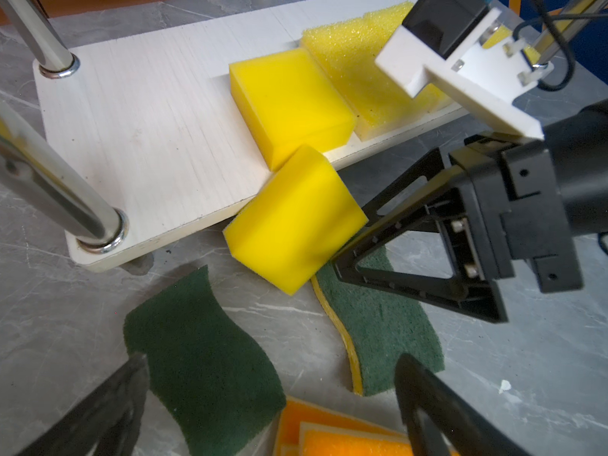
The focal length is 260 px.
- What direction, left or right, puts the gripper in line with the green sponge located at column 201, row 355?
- Left, no doubt.
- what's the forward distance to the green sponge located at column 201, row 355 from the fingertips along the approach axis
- Roughly 5.9 centimetres ahead of the tips.
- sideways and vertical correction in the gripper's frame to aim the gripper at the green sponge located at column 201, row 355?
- Move 4.8 centimetres to the left and 6.8 centimetres down.
